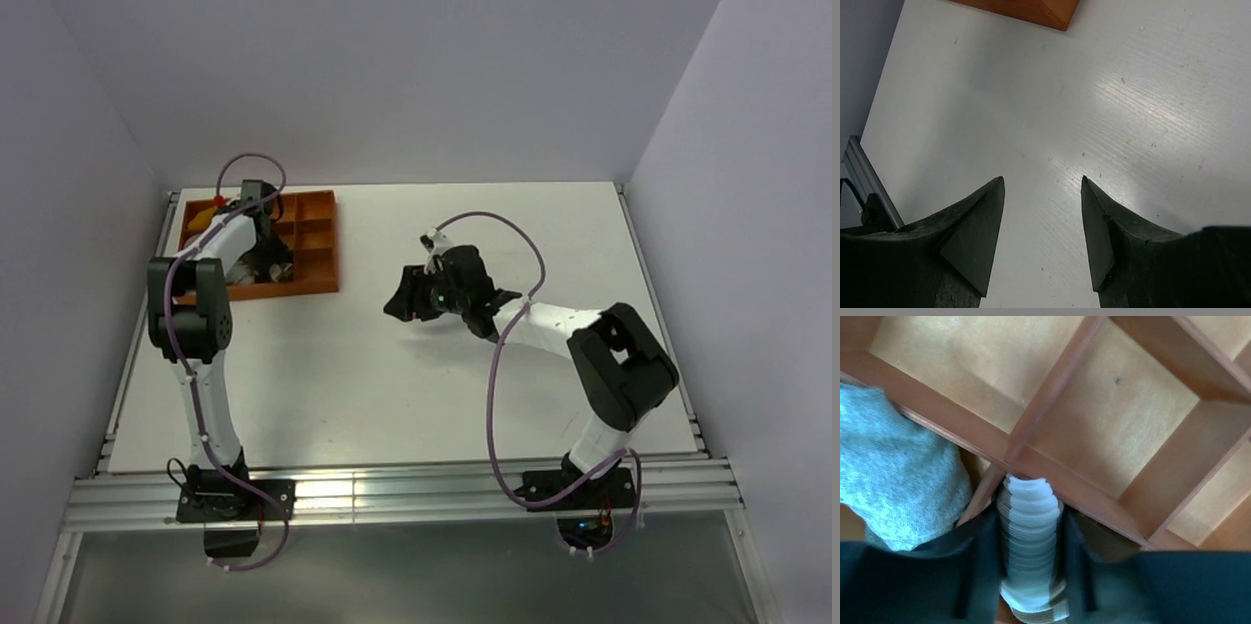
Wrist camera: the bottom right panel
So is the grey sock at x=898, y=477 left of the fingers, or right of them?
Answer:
left
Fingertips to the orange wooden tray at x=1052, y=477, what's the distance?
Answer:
~2.5 cm
